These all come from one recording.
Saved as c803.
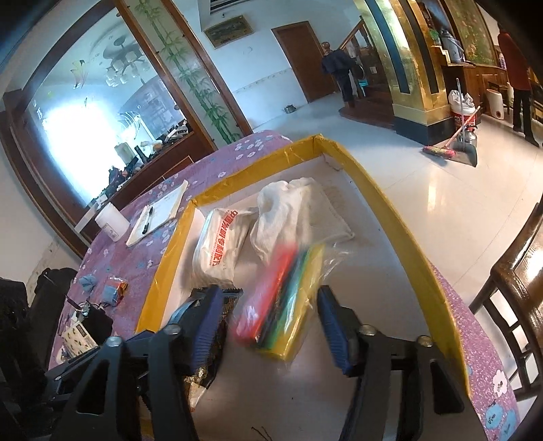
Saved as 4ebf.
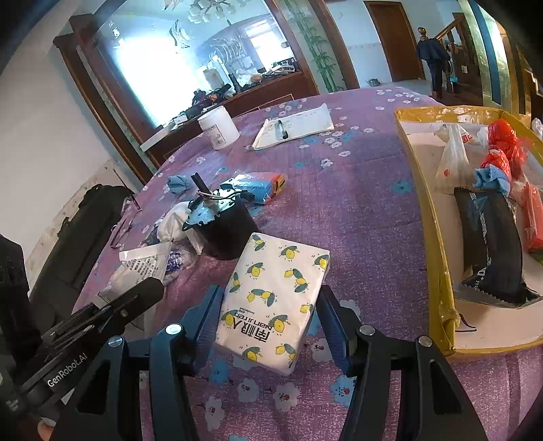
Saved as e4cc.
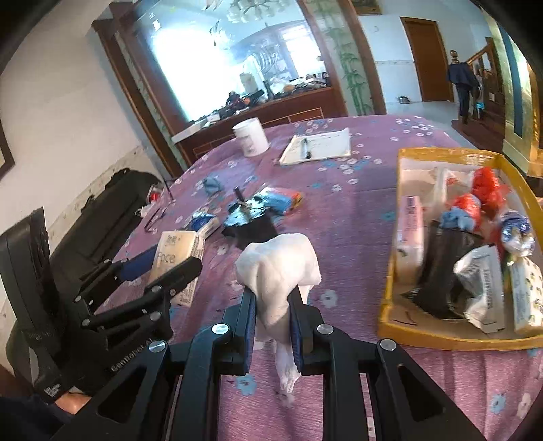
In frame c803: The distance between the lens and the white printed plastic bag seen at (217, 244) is 21.9 centimetres.
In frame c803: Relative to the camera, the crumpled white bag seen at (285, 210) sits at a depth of 20.2 centimetres.
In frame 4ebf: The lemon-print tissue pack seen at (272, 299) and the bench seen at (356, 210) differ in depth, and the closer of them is the lemon-print tissue pack.
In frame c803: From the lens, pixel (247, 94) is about 362.7 centimetres away.
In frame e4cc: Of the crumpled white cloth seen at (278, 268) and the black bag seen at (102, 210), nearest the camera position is the crumpled white cloth.
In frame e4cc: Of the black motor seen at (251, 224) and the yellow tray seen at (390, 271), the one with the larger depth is the black motor.
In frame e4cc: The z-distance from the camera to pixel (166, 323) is 10.7 centimetres.
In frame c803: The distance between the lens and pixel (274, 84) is 362.8 centimetres.
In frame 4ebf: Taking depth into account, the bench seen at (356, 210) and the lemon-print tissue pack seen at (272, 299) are 13.2 centimetres apart.
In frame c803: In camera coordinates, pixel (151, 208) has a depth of 54.5 centimetres.
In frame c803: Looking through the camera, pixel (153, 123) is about 114.7 centimetres away.
